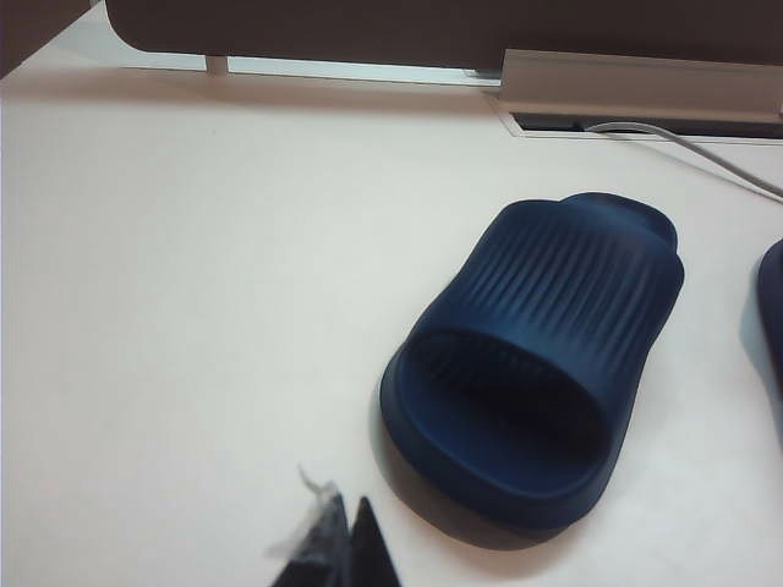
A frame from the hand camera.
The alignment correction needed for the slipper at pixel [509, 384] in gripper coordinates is 6 cm to the right and 8 cm down.
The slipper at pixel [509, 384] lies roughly 17 cm from the fingertips.
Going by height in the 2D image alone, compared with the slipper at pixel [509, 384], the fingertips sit lower.
